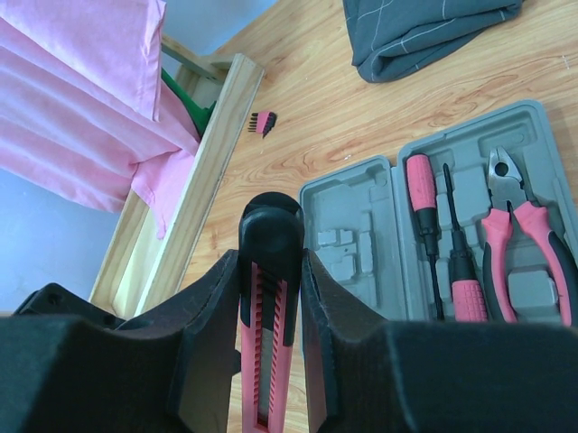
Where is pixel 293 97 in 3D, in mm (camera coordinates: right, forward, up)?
(10, 519, 172)

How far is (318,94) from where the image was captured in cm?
48.3

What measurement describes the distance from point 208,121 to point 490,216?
0.455 m

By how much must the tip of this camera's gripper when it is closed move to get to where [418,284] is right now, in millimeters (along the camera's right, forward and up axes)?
(119, 149, -41)

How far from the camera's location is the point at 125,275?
75.5cm

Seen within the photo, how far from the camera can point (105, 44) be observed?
1.325 feet

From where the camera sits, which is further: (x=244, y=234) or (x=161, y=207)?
(x=161, y=207)

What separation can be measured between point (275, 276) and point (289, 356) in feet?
0.156

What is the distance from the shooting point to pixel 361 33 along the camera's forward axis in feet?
1.407

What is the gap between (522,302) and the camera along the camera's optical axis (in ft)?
0.814

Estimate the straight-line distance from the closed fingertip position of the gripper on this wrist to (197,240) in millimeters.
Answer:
475

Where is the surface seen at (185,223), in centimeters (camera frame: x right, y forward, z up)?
(-16.6, 57.8, -1.5)

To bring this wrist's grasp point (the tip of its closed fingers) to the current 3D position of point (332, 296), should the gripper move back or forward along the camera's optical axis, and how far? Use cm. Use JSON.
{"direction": "back", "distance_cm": 5.4}

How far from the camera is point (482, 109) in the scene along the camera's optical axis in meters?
0.322

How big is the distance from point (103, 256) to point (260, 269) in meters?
0.773

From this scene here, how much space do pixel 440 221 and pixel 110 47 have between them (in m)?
0.409

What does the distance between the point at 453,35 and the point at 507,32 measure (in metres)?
0.045

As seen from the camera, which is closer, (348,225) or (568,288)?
(568,288)

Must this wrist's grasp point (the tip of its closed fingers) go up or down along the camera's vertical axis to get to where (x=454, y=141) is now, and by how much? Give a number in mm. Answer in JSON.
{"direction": "up", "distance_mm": 86}

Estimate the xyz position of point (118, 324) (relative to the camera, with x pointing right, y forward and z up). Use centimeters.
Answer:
(-10.2, 21.2, -6.7)

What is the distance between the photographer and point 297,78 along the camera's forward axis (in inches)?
20.63

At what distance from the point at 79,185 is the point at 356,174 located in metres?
0.575

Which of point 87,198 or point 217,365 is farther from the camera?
point 87,198

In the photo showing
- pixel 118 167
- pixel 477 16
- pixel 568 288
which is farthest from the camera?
pixel 118 167

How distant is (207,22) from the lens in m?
0.690

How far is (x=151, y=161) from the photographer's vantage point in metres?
0.712

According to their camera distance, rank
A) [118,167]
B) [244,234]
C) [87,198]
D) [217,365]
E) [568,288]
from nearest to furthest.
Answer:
[217,365], [244,234], [568,288], [118,167], [87,198]
